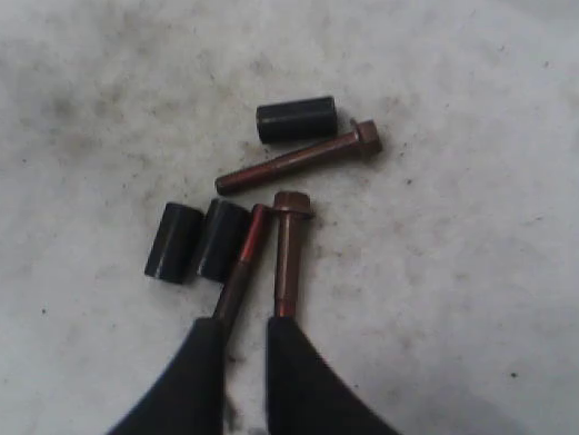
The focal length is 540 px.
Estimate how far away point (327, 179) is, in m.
0.236
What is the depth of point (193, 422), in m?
0.077
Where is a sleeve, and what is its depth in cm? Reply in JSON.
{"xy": [296, 118], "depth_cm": 23.2}
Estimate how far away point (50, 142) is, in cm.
27.7
